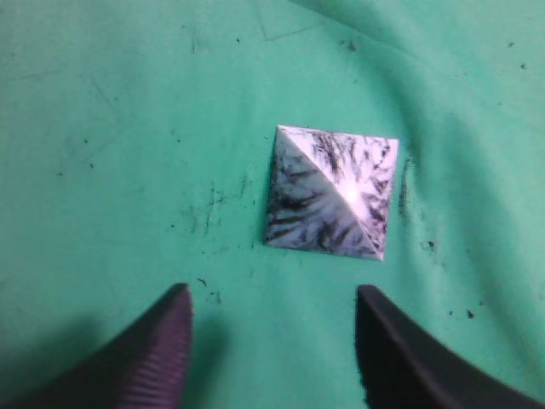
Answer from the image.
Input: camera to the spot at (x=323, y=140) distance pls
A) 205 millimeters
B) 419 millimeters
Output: A
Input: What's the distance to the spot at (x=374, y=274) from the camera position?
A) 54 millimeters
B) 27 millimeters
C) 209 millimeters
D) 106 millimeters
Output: C
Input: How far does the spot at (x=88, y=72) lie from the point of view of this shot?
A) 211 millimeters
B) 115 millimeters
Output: A
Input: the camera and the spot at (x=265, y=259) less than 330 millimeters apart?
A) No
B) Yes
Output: B
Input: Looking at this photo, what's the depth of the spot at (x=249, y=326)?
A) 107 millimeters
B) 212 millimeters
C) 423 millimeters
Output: B
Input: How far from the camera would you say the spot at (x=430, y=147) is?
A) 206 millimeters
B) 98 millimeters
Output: A
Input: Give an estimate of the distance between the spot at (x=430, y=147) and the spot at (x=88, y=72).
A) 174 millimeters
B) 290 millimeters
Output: A
